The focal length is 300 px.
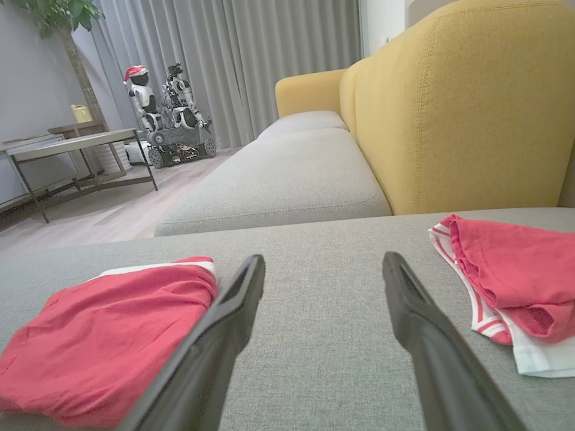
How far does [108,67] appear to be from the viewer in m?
3.687

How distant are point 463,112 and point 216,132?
12.338ft

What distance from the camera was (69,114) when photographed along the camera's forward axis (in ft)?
10.127

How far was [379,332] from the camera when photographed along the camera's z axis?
0.224m

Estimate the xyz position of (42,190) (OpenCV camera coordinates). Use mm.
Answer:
(-1869, -186, 2438)

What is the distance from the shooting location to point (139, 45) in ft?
11.889

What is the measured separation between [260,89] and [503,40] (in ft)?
11.647

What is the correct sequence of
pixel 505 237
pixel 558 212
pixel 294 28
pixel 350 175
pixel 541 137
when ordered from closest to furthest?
pixel 505 237
pixel 558 212
pixel 541 137
pixel 350 175
pixel 294 28

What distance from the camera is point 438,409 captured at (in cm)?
5.8

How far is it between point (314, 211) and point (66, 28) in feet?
11.481

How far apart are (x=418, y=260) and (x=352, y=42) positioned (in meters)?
3.730

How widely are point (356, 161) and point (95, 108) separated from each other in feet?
11.009

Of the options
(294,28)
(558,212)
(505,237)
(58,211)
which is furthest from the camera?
(294,28)

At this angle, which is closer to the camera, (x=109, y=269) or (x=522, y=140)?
(x=109, y=269)

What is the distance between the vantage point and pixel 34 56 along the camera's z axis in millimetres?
2791

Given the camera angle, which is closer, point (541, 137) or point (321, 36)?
point (541, 137)

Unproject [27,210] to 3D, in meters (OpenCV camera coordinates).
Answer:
(-2.058, -0.036, 2.512)

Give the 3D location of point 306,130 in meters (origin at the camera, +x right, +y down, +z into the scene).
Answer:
(0.109, -0.476, 1.695)

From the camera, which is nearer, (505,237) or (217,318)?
(217,318)

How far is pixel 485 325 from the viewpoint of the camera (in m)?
0.203

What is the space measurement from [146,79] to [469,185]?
3854 millimetres

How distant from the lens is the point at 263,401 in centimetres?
19.3

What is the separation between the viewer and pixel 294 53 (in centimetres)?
351.5
